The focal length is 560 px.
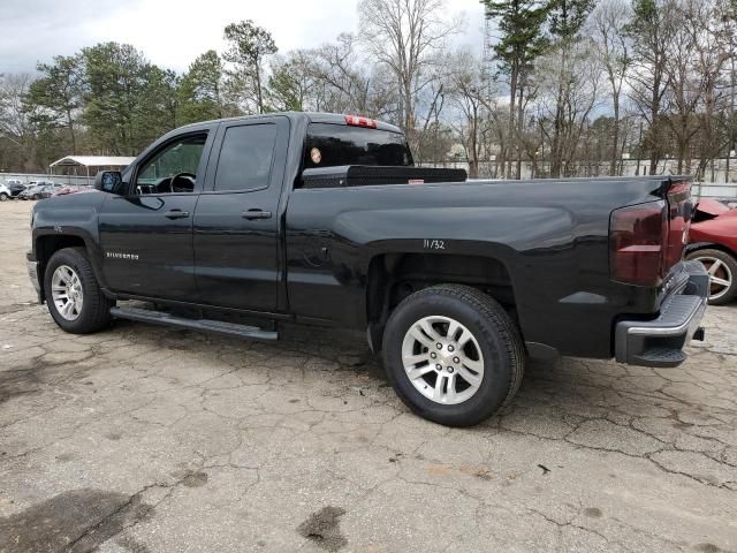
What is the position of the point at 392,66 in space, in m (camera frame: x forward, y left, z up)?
(43.78, -1.83, 16.33)

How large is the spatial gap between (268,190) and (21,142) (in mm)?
85432

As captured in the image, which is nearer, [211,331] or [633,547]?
[633,547]

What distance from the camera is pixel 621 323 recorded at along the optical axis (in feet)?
9.34

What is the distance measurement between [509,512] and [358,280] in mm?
1637

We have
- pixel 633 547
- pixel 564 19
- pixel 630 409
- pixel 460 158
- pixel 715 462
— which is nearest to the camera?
pixel 633 547

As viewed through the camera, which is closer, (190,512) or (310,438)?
(190,512)

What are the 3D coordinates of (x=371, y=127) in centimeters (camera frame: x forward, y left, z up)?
(476, -2, 126)

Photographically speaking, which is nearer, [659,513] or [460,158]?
[659,513]

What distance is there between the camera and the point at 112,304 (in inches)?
212

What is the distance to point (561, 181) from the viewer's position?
9.54ft

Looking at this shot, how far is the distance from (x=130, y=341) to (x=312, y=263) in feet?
8.03

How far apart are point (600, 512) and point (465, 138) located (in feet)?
174

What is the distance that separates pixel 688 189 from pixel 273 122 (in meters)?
2.79

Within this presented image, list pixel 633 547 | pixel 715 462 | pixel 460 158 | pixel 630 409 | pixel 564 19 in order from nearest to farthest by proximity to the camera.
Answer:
pixel 633 547, pixel 715 462, pixel 630 409, pixel 564 19, pixel 460 158

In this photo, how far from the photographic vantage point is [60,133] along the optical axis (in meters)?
75.5

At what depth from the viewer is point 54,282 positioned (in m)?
5.46

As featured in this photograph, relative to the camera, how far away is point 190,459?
3037 mm

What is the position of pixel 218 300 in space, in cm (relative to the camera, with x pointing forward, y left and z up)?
(430, 115, -18)

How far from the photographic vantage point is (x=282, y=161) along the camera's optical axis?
4.00 metres

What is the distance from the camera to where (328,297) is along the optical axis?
3.74m

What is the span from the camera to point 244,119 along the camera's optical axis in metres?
4.30

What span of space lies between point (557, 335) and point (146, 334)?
4003 millimetres
